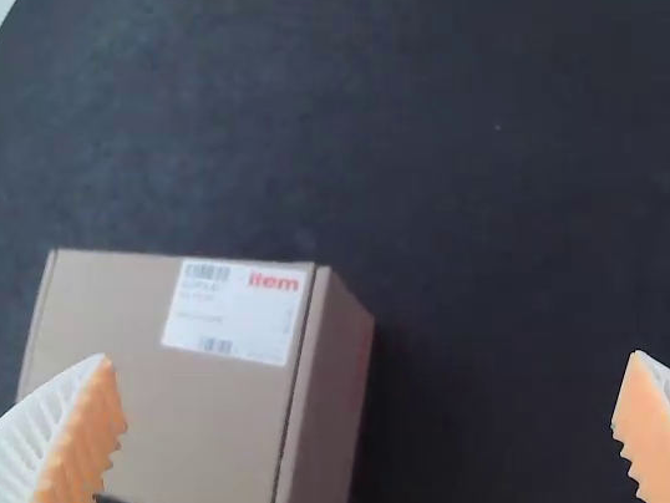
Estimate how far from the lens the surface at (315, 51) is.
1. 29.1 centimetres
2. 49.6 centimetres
2
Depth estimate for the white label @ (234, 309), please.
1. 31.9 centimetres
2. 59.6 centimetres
1
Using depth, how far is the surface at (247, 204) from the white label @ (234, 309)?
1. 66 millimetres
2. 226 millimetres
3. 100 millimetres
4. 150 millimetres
4
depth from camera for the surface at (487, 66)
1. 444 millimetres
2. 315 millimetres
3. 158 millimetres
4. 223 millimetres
1
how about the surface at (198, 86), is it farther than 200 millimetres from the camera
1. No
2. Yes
2
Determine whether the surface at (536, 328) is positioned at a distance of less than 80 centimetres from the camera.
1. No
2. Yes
2
